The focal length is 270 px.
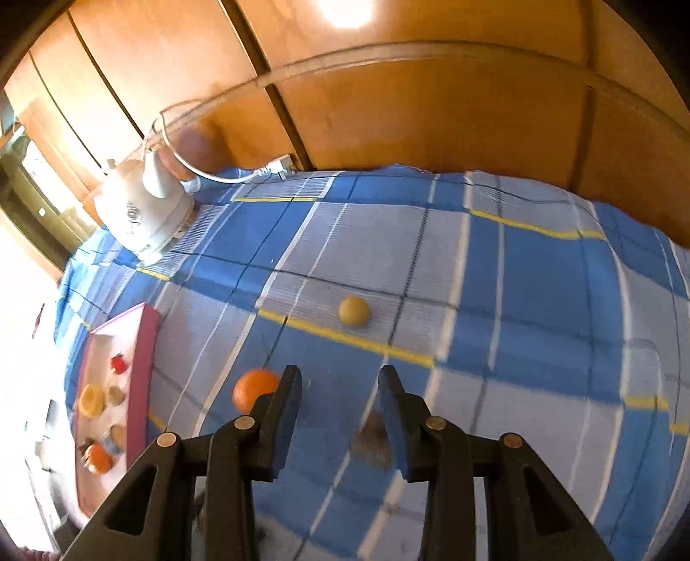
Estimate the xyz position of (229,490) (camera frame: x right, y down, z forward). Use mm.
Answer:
(-26, 45, 47)

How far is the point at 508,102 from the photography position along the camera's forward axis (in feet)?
0.574

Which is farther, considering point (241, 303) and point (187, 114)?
point (187, 114)

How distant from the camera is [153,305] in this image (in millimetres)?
301

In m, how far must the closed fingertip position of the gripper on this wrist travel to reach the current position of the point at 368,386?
0.061

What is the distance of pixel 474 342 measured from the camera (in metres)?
0.173

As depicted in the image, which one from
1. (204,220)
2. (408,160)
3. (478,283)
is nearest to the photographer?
(478,283)

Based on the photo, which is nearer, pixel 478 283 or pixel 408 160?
pixel 478 283

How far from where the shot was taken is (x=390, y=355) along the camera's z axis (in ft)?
0.619

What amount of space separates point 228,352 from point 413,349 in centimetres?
16.4

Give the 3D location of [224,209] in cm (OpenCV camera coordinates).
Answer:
(-17.9, -14.2, 36.7)

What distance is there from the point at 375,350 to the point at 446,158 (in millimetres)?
251

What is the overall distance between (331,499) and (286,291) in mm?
182

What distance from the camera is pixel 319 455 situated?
0.165 metres

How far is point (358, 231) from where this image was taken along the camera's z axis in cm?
25.9

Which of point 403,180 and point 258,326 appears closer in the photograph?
point 258,326

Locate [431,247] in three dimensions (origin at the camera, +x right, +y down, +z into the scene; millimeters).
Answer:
(82, -48, 224)

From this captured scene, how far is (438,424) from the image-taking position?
7.5 centimetres

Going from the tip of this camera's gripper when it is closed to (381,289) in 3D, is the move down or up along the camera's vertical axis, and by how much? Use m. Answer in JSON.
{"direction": "up", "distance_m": 0.047}

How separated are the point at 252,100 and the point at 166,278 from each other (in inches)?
11.15

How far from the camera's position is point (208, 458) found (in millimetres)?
57

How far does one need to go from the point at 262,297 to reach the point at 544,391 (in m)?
0.255

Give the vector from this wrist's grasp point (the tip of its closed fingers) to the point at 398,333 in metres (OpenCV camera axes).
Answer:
(0.043, -0.012, 0.067)

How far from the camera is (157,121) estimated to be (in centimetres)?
33.5

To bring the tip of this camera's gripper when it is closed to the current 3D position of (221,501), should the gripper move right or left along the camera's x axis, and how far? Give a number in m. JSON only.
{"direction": "left", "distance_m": 0.028}

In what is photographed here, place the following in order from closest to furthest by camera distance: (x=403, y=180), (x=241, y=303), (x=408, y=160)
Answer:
(x=241, y=303), (x=403, y=180), (x=408, y=160)
